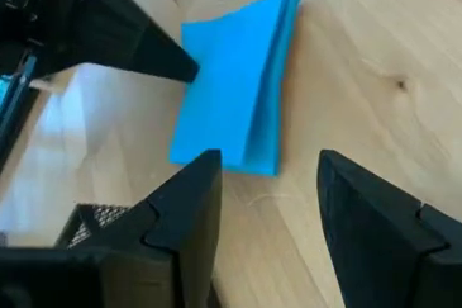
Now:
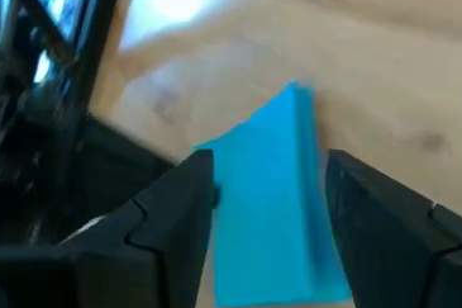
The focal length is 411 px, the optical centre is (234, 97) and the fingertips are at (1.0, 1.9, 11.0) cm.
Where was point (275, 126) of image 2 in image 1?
[258, 22]
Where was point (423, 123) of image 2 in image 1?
[395, 62]
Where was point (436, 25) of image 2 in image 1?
out of view
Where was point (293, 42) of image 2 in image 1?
out of view
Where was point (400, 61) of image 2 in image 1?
[396, 1]
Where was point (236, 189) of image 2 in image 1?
[208, 71]
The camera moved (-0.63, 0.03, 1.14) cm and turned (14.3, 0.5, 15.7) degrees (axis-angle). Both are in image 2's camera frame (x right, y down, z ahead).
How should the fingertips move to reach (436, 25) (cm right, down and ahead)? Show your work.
In image 1: out of view, so can't triangulate
Depth ≈ 11.5 cm
Right of the camera = (x − centre x) × depth ÷ focal length = (436 − 234) × 11.5 ÷ 411 = 5.7 cm
Down from the camera = (y − centre y) × depth ÷ focal length = (25 − 97) × 11.5 ÷ 411 = -2.0 cm
Offset = (right, down, depth) − fingertips = (5.7, -2.0, 11.5) − (1.0, 1.9, 11.0) = (4.7, -3.9, 0.5) cm
If I closed now, would that point be between the fingertips? no
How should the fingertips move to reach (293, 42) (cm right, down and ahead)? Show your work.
In image 1: out of view, so can't triangulate
Depth ≈ 16.3 cm
Right of the camera = (x − centre x) × depth ÷ focal length = (293 − 234) × 16.3 ÷ 411 = 2.3 cm
Down from the camera = (y − centre y) × depth ÷ focal length = (42 − 97) × 16.3 ÷ 411 = -2.2 cm
Offset = (right, down, depth) − fingertips = (2.3, -2.2, 16.3) − (1.0, 1.9, 11.0) = (1.3, -4.1, 5.3) cm
If I closed now, would that point be between the fingertips? no
